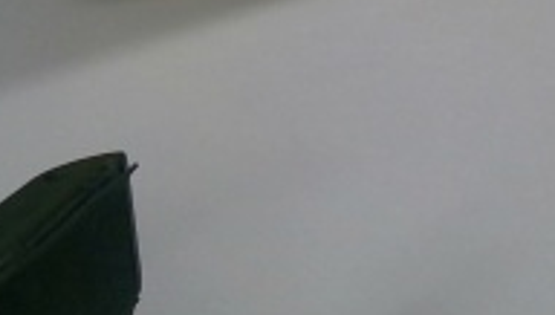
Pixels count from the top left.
distant one of the surface at (x=339, y=39), the surface at (x=226, y=235)	the surface at (x=339, y=39)
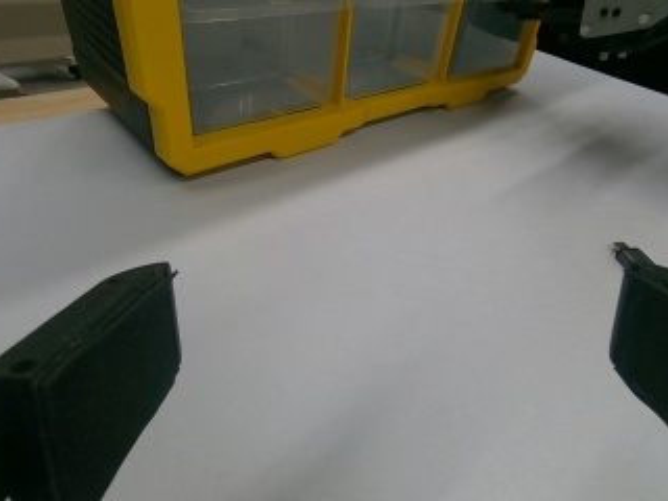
distant one of the surface at (x=535, y=266), the surface at (x=466, y=433)	the surface at (x=535, y=266)
